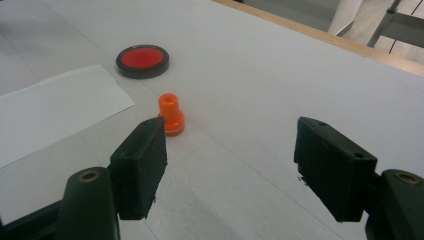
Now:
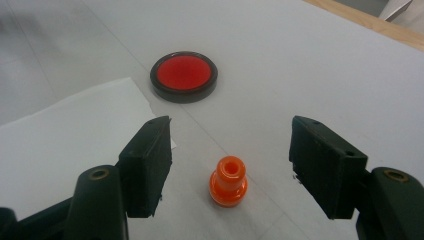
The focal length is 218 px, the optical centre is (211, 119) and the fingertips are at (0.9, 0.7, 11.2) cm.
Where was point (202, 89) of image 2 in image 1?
[157, 67]
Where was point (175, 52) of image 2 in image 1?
[136, 45]
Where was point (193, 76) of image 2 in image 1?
[149, 59]
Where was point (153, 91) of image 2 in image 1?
[118, 72]
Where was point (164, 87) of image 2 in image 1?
[126, 67]
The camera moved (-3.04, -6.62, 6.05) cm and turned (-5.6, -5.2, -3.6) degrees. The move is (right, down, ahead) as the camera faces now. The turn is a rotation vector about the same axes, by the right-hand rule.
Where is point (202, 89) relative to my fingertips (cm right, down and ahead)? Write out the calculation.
In image 1: (157, 67)
Lens distortion: small
Without the rotation = (157, 67) rotated by (5.6, 5.2, 3.6) degrees = (180, 42)
Shift in y = 42 - 89 = -47 px
Pixels from centre = 42 - 119 = -77 px
Depth = (focal length × move down - pixels from centre × move ahead) / shift = (218 × (-6.62) - (-77) × 6.05) / (-47) = (-1443.16 - (-465.85)) / (-47) = -977.31 / (-47) = 20.8 cm
Right of the camera = (x - centre x) × depth / focal length = (202 - 211) × 20.8 / 218 = -0.9 cm
Down from the camera = (y - centre y) × depth / focal length = (89 - 119) × 20.8 / 218 = -2.9 cm
From the fingertips = (right, down, depth) - fingertips = (-0.9, -2.9, 20.8) - (0.9, 0.7, 11.2) = (-1.8, -3.6, 9.6) cm
Would closing now pinch that exact spot? no
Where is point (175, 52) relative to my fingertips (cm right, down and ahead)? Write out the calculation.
In image 1: (136, 45)
Lens distortion: small
Without the rotation = (136, 45) rotated by (5.6, 5.2, 3.6) degrees = (160, 19)
Shift in y = 19 - 52 = -33 px
Pixels from centre = 19 - 119 = -100 px
Depth = (focal length × move down - pixels from centre × move ahead) / shift = (218 × (-6.62) - (-100) × 6.05) / (-33) = (-1443.16 - (-605)) / (-33) = -838.16 / (-33) = 25.4 cm
Right of the camera = (x - centre x) × depth / focal length = (175 - 211) × 25.4 / 218 = -4.2 cm
Down from the camera = (y - centre y) × depth / focal length = (52 - 119) × 25.4 / 218 = -7.8 cm
From the fingertips = (right, down, depth) - fingertips = (-4.2, -7.8, 25.4) - (0.9, 0.7, 11.2) = (-5.1, -8.5, 14.2) cm
Would closing now pinch that exact spot? no
